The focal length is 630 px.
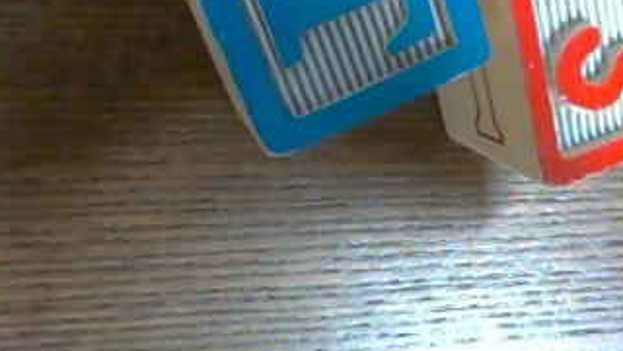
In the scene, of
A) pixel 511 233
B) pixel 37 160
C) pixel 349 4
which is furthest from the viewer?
pixel 511 233

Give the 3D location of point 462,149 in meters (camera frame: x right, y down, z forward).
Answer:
(0.027, -0.005, 0.115)

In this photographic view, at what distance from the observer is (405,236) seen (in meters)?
0.12

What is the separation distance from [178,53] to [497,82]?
48 millimetres

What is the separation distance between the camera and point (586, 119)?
84mm

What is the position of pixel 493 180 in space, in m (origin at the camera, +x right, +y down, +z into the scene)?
(0.034, 0.001, 0.118)

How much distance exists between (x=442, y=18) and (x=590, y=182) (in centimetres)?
6.6

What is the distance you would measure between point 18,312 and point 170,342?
0.03 meters

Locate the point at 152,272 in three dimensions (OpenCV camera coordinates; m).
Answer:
(-0.027, 0.016, 0.107)

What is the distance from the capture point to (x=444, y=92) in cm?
10.6

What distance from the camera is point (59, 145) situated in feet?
0.32

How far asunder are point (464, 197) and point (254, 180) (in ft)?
0.13

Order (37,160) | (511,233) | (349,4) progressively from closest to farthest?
1. (349,4)
2. (37,160)
3. (511,233)

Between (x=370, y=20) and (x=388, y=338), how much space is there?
0.232 feet

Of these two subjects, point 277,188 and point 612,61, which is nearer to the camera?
point 612,61

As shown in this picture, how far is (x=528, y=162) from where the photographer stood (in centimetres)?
8.7

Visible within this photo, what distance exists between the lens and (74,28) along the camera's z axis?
0.09m

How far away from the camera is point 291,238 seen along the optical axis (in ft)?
0.37

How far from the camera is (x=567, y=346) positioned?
13.4cm

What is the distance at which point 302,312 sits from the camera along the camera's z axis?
4.59 inches

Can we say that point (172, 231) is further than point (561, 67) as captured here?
Yes

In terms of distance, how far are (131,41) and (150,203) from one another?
0.086 ft

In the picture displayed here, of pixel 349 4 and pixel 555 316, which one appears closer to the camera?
pixel 349 4
